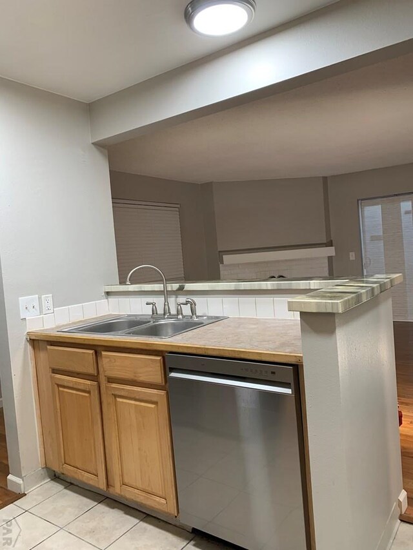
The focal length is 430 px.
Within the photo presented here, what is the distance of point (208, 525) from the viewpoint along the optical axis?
5.96ft

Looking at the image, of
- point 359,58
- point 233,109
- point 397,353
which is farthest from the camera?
point 397,353

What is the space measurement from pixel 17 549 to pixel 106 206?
79.0 inches

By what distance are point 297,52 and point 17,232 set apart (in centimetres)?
175

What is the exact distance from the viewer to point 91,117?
287 cm

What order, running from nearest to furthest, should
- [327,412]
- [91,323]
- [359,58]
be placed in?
1. [327,412]
2. [359,58]
3. [91,323]

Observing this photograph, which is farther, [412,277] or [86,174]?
[412,277]

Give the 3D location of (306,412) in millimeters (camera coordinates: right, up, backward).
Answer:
(345, -478, -1492)

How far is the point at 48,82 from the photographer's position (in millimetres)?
2514

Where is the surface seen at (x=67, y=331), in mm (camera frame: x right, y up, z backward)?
(-769, -311, -2385)

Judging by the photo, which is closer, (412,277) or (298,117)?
(298,117)

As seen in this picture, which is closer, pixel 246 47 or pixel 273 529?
pixel 273 529

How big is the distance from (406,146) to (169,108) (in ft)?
11.3

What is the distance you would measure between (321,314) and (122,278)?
12.1 ft

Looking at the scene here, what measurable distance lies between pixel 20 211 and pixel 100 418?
124 cm

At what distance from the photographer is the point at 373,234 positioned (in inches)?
252

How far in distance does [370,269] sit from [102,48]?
5346 millimetres

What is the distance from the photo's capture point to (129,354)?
2008 mm

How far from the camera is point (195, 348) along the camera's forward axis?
176 centimetres

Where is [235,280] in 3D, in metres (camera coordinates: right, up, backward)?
(0.16, -0.03, -2.46)

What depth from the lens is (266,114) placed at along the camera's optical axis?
336 cm

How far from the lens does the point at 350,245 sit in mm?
6500

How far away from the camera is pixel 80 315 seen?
2777 millimetres
